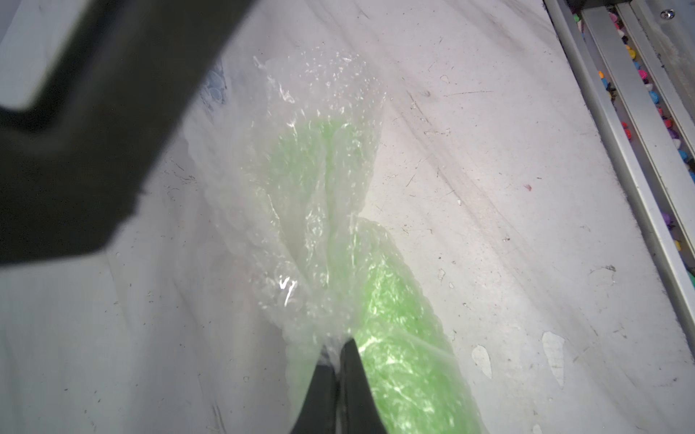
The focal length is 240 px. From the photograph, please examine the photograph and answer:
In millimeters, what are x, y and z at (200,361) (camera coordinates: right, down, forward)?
(-111, 108, 190)

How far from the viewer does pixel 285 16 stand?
0.292 metres

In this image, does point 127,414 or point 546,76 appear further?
point 546,76

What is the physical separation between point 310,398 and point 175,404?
18.8 centimetres

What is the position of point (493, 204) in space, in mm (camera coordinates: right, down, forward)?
(121, -7, 196)

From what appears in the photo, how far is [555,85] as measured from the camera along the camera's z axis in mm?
221

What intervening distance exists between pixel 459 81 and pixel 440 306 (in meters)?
0.195

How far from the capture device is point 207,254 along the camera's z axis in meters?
0.215

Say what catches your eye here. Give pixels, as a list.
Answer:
- bubble wrap [319, 210]
- goblet [391, 337]

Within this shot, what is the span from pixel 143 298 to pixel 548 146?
36.7cm

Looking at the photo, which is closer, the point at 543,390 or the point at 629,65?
the point at 543,390

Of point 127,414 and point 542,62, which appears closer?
point 127,414

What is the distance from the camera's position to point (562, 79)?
22.1 cm

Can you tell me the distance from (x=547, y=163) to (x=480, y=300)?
0.401 ft

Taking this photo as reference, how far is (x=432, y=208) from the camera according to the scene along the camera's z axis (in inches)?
7.93

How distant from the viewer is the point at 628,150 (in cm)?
19.7

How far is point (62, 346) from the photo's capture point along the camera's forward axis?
8.19 inches

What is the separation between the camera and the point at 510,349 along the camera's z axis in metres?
0.166
